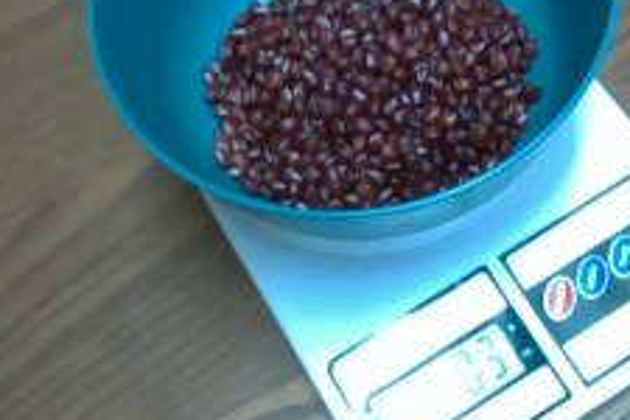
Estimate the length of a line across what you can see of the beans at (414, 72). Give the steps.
True span: about 12.1 cm
Edges: (205, 97), (533, 59)
Span in pixels = sqrt((533 - 205)^2 + (97 - 59)^2) = 330 px
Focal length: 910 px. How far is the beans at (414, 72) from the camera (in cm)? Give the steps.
Depth = focal length * true span / span in pixels = 910 * 12.1 / 330 = 33.4 cm
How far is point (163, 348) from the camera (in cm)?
34.9
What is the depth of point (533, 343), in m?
0.323
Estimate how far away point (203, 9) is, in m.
0.341
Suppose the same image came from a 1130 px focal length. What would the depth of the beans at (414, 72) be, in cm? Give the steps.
Depth = focal length * true span / span in pixels = 1130 * 12.1 / 330 = 41.4 cm
